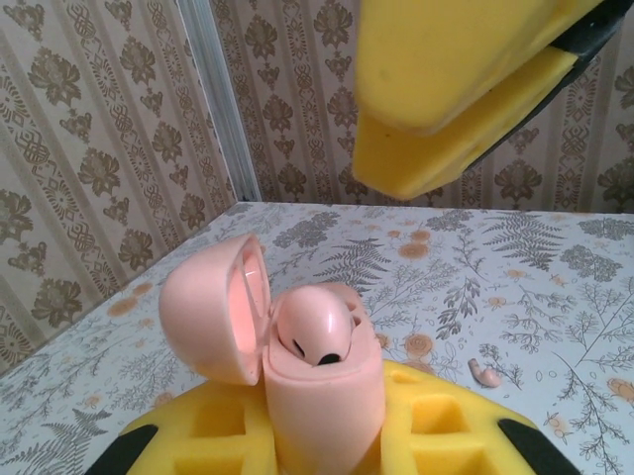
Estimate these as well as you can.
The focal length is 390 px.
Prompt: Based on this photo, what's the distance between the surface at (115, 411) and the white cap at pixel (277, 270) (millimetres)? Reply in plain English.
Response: There isn't a white cap in this view.

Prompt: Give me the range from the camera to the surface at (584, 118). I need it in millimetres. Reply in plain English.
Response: The depth is 532 millimeters.

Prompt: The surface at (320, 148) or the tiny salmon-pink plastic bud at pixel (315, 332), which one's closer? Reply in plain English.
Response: That would be the tiny salmon-pink plastic bud at pixel (315, 332).

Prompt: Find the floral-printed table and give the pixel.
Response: (555, 298)

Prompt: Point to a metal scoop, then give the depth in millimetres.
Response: I can't tell, because I don't see any metal scoop.

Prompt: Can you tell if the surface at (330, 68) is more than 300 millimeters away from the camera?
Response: yes

